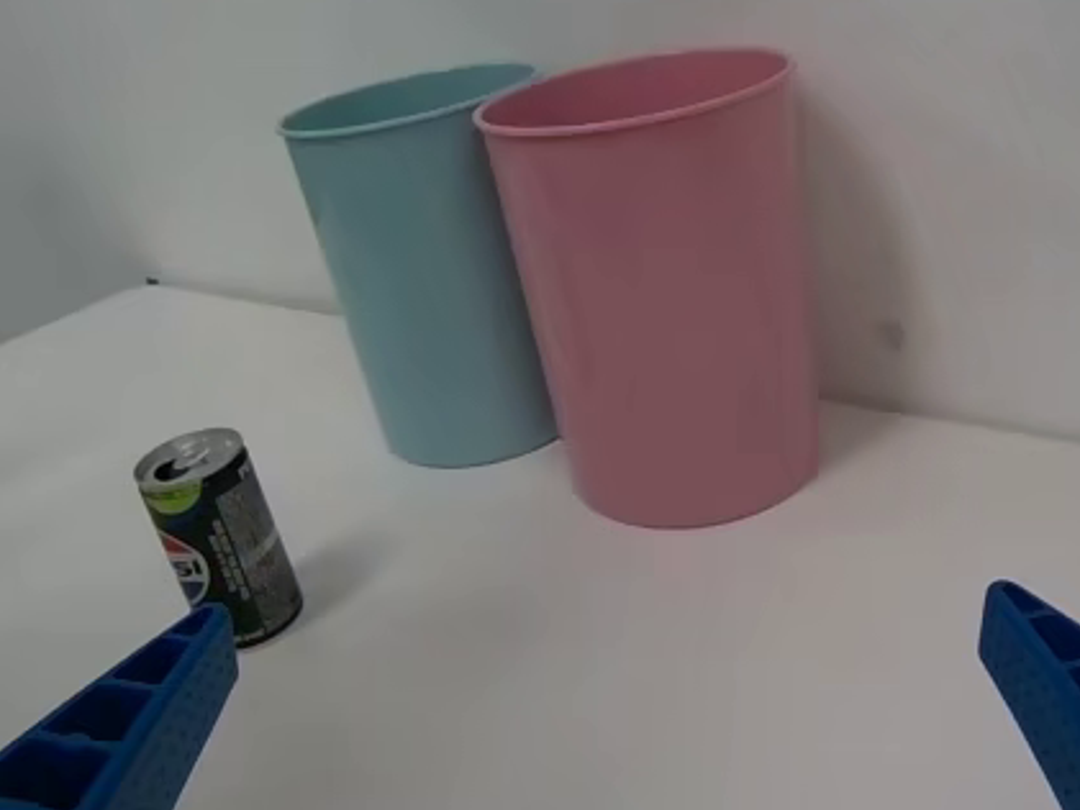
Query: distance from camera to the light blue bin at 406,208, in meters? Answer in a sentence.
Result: The light blue bin at 406,208 lies at roughly 0.562 meters from the camera.
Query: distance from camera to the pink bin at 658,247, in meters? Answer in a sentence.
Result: The pink bin at 658,247 lies at roughly 0.470 meters from the camera.
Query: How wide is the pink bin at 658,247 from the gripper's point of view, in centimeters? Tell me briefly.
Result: For the pink bin at 658,247, the width is 14.1 centimeters.
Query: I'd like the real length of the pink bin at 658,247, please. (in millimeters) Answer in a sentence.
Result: The estimated length of the pink bin at 658,247 is 263 millimeters.
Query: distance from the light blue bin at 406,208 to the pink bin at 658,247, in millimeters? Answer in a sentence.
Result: The distance from the light blue bin at 406,208 to the pink bin at 658,247 is 166 millimeters.
